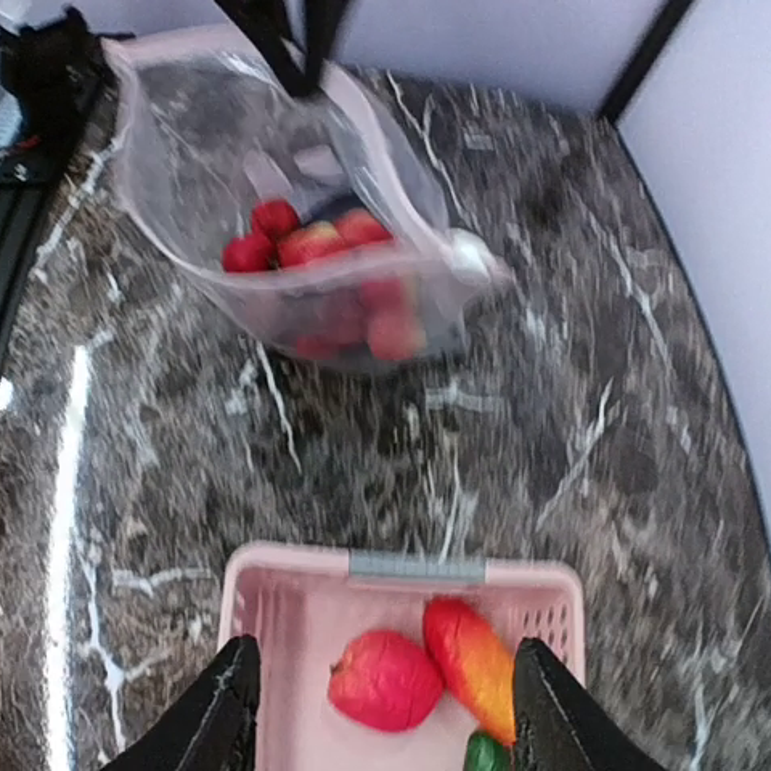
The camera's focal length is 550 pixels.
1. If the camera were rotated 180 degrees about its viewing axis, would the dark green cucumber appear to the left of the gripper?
yes
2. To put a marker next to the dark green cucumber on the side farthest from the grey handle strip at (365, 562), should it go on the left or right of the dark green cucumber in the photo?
right
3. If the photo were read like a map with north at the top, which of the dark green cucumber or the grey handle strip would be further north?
the grey handle strip
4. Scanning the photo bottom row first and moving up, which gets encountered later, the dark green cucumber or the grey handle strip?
the grey handle strip
